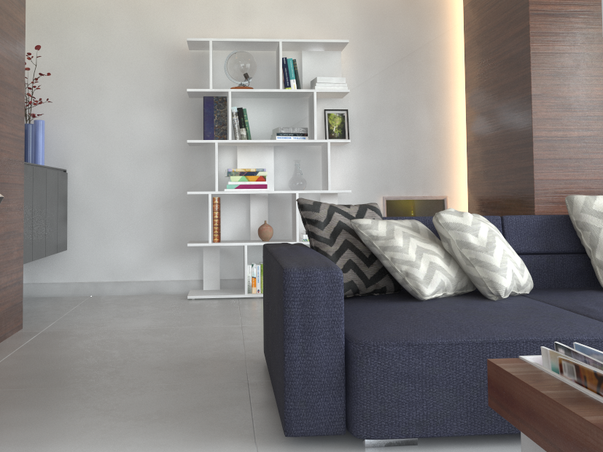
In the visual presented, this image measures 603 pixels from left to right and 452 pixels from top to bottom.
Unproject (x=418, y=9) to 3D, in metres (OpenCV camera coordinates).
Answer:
(0.91, -1.67, 4.88)

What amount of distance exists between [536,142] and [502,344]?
7.50ft

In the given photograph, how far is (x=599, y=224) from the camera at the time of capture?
267 centimetres

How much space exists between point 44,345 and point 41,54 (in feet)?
7.99

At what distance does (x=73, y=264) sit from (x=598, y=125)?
3617mm

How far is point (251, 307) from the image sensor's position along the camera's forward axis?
4159 mm

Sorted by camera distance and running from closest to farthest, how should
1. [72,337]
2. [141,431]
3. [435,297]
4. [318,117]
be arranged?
1. [141,431]
2. [435,297]
3. [72,337]
4. [318,117]

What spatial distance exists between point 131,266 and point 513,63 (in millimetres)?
2969

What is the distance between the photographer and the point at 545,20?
3.79m

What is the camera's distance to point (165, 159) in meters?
4.70

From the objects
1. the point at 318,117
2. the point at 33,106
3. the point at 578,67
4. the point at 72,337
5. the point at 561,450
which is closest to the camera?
the point at 561,450

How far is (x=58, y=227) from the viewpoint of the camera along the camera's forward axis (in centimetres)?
437

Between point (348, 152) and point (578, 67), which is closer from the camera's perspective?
point (578, 67)

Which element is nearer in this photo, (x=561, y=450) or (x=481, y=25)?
(x=561, y=450)

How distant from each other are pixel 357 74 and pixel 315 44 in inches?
17.8

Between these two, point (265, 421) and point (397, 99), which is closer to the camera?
point (265, 421)

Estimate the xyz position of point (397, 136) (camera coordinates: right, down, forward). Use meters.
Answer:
(0.73, -0.68, 4.90)

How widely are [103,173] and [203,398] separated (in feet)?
9.12

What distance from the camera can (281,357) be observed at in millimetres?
1889

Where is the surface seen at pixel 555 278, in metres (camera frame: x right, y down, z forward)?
(1.07, 0.22, 2.79)

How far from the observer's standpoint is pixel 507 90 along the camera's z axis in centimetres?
411

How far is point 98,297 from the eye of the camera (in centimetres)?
462

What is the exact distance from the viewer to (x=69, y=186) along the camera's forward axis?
15.2 ft
